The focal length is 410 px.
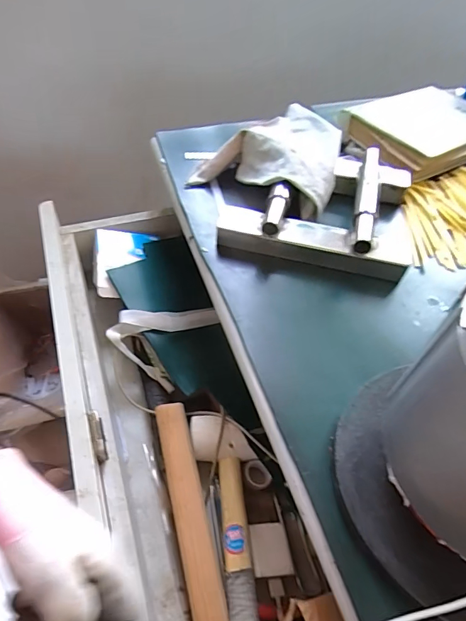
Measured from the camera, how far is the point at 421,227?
516 millimetres

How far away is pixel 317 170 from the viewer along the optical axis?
1.617ft

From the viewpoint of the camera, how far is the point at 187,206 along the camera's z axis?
0.520 m

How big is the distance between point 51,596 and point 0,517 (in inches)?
2.17

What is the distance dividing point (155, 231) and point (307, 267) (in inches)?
10.65

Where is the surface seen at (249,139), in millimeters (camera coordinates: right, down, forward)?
(16, -200, 516)

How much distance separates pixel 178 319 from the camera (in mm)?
535

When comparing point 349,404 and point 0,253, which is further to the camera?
point 0,253

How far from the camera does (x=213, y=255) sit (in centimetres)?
45.9

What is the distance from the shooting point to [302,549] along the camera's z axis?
424mm

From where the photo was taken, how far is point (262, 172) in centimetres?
50.0

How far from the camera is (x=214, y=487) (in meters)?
0.458

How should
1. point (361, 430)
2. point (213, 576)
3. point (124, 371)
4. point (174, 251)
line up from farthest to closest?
1. point (174, 251)
2. point (124, 371)
3. point (213, 576)
4. point (361, 430)

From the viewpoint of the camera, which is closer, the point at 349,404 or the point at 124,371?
the point at 349,404

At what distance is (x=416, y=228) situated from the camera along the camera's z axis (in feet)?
1.689

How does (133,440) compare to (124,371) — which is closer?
(133,440)

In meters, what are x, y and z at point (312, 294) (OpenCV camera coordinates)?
(0.081, -0.015, 0.444)

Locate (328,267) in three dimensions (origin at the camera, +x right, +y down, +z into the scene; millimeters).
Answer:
(98, -44, 454)

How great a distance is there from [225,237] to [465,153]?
0.354 metres

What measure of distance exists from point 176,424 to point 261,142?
0.342 meters

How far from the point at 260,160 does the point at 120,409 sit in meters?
0.346

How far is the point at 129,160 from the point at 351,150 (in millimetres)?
696

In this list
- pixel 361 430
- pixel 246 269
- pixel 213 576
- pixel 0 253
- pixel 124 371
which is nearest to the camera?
pixel 361 430
